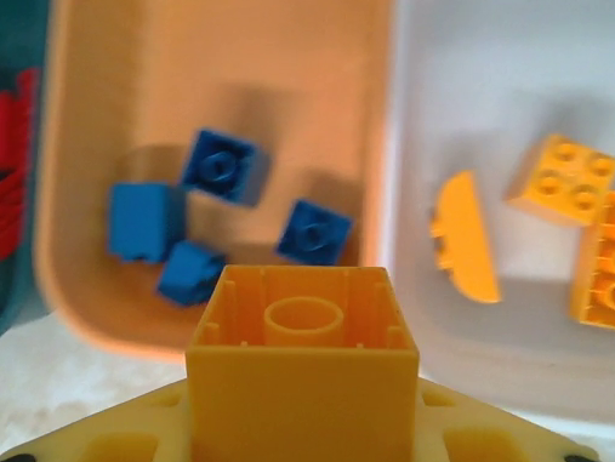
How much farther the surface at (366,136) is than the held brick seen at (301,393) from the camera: 8.0 inches.
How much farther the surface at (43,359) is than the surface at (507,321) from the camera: 2.0 inches.
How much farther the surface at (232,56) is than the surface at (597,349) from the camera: 1.5 inches.
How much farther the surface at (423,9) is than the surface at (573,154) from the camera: 1.8 inches.
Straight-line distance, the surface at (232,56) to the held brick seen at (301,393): 10.1 inches.
